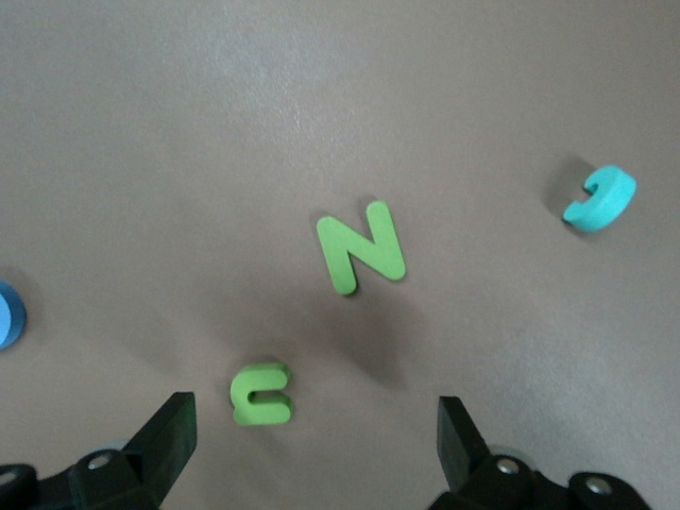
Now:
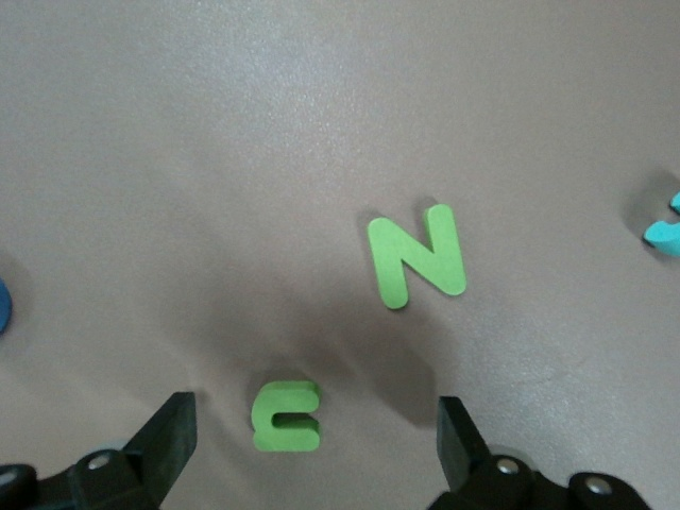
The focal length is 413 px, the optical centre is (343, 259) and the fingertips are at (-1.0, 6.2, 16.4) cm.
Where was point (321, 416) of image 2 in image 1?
[291, 392]
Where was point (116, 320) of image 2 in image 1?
[113, 320]
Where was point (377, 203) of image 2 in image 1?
[325, 204]
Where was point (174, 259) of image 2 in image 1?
[159, 264]
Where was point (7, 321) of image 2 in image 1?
[23, 327]
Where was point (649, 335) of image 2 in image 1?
[576, 303]
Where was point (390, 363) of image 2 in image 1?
[347, 342]
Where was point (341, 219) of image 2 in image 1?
[296, 219]
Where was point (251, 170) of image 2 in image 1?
[221, 178]
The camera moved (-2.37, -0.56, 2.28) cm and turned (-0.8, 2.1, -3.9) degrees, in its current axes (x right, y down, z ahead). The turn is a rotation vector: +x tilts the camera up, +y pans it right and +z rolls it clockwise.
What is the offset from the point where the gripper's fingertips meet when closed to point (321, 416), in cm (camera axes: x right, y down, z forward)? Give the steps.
Match in image 1: (291, 392)
Lens distortion: small
With the camera's turn undone = (291, 392) rotated by (0.8, -2.1, 3.9) degrees = (267, 382)
Disparity in x = 267 − 321 = -54 px
Pixels from centre = 267 − 343 = -76 px
Depth = (focal length × move right − pixels from centre × move ahead) / disparity = (413 × (-2.37) − (-76) × 2.28) / (-54) = (-978.81 − (-173.28)) / (-54) = -805.53 / (-54) = 14.9 cm
Right of the camera = (x − centre x) × depth / focal length = (321 − 343) × 14.9 / 413 = -0.8 cm
Down from the camera = (y − centre y) × depth / focal length = (416 − 259) × 14.9 / 413 = 5.7 cm
Offset = (right, down, depth) − fingertips = (-0.8, 5.7, 14.9) − (-1.0, 6.2, 16.4) = (0.2, -0.5, -1.5) cm
Between the fingers? yes
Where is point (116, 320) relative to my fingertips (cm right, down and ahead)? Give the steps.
Match in image 1: (113, 320)
Lens distortion: small
With the camera's turn undone = (113, 320) rotated by (0.8, -2.1, 3.9) degrees = (90, 299)
Disparity in x = 90 − 116 = -26 px
Pixels from centre = 90 − 343 = -253 px
Depth = (focal length × move right − pixels from centre × move ahead) / disparity = (413 × (-2.37) − (-253) × 2.28) / (-26) = (-978.81 − (-576.84)) / (-26) = -401.97 / (-26) = 15.5 cm
Right of the camera = (x − centre x) × depth / focal length = (116 − 343) × 15.5 / 413 = -8.5 cm
Down from the camera = (y − centre y) × depth / focal length = (320 − 259) × 15.5 / 413 = 2.3 cm
Offset = (right, down, depth) − fingertips = (-8.5, 2.3, 15.5) − (-1.0, 6.2, 16.4) = (-7.5, -3.9, -0.9) cm
Between the fingers? no
